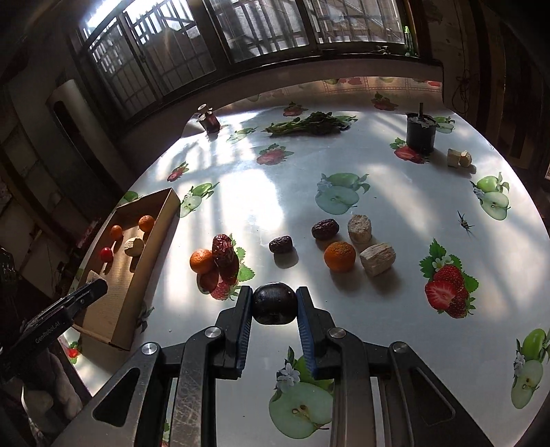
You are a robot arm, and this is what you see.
Is the beige chunk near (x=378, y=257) farther from the left or right edge of the photo? Answer: left
Looking at this photo, which side of the dark round fruit near (x=274, y=300) holds the beige chunk, right or left? Answer: right
If a flash went off at the camera, which object would its light reach last, the dark round fruit near (x=274, y=300) or the beige chunk? Answer: the beige chunk
